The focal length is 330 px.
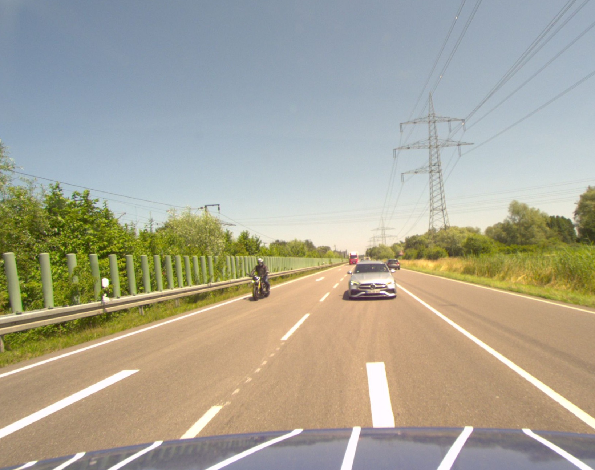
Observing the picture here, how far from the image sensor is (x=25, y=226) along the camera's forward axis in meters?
11.2

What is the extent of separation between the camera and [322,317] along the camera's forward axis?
9.38 meters

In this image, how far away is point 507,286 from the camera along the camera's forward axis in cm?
1377

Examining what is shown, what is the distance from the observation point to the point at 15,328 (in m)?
7.17

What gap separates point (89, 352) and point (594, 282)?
1525cm

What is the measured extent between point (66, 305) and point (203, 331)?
2.95 metres

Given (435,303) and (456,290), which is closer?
(435,303)

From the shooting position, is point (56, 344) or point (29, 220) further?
point (29, 220)

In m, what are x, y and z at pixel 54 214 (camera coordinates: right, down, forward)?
(-7.30, -0.56, 11.98)

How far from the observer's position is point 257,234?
101 feet

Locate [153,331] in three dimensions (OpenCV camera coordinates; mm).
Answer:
(-3592, 2524, 9232)

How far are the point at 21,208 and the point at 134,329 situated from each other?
502cm

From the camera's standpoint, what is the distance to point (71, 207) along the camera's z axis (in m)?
12.7

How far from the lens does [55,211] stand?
1219cm

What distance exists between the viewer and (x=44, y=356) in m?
7.19

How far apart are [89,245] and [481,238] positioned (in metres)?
44.2

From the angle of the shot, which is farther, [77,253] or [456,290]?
[456,290]

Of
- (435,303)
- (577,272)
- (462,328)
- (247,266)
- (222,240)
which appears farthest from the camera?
(222,240)

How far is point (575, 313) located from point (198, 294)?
12.9 m

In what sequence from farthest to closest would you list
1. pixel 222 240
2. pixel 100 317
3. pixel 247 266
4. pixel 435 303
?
pixel 222 240
pixel 247 266
pixel 435 303
pixel 100 317

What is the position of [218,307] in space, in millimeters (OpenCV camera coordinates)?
(-2887, 2823, 13403)

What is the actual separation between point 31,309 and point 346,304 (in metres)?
8.72

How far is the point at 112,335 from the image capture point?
29.1ft
